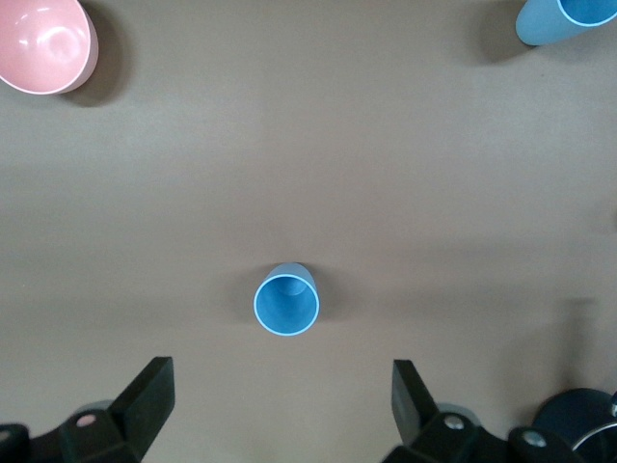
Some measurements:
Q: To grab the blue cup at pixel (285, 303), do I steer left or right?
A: left
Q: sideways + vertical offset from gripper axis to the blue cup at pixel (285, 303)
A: left: 0.021 m / down: 0.081 m
